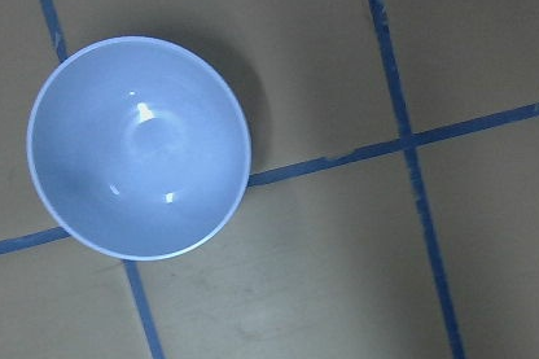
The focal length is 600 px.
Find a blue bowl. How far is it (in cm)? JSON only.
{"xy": [140, 143], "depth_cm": 46.3}
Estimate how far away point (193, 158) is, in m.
0.465
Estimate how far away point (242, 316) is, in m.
0.488
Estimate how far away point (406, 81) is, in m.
0.456
